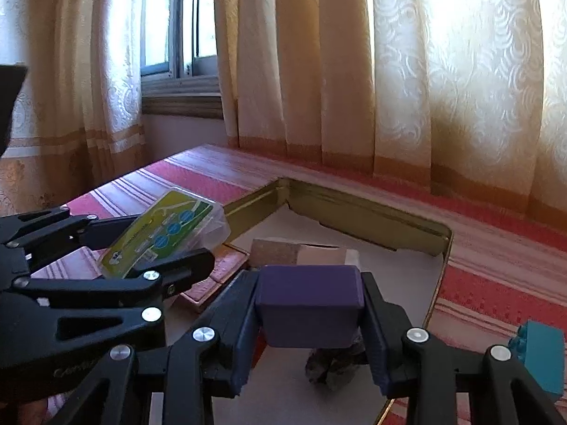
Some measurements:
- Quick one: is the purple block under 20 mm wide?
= No
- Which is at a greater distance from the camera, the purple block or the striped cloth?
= striped cloth
